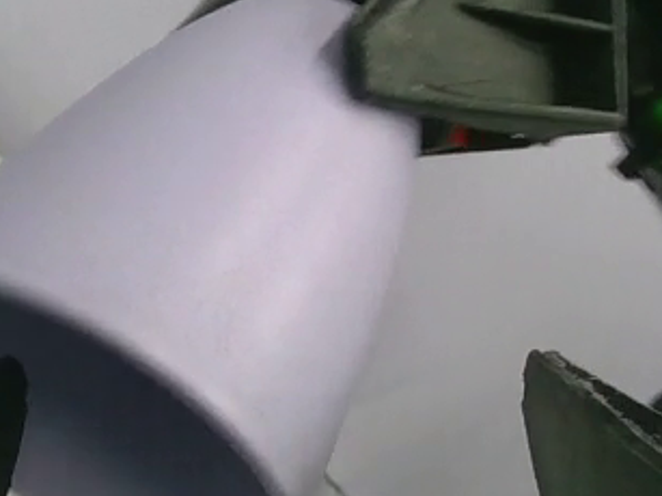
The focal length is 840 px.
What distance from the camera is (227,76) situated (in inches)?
5.62

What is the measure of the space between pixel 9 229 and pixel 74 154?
0.060ft

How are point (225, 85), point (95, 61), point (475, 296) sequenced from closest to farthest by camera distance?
point (225, 85) < point (95, 61) < point (475, 296)

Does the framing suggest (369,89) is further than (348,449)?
No

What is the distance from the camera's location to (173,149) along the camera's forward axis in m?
0.127

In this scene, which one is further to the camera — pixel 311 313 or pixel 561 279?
pixel 561 279

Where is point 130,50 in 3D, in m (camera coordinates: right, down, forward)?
(-0.181, -0.178, 0.752)

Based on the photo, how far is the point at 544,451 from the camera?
136 mm

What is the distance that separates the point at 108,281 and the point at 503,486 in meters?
0.847

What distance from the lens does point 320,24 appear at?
0.160 meters

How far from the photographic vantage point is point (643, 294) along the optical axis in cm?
78.8

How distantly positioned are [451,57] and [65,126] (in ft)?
0.251

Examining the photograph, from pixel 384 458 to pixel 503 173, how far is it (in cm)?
33.4

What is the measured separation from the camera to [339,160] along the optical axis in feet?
0.468

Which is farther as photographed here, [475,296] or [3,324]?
[475,296]

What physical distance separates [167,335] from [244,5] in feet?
0.279

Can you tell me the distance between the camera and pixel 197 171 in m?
0.124

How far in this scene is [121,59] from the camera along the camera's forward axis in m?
0.756

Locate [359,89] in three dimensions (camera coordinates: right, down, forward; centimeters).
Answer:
(0.5, -2.9, 15.2)

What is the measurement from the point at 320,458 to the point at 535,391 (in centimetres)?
3.8

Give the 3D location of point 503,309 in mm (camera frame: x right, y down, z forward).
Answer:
(165, 59, 811)

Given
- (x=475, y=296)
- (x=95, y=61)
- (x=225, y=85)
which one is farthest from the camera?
(x=475, y=296)

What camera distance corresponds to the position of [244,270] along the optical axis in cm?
11.9
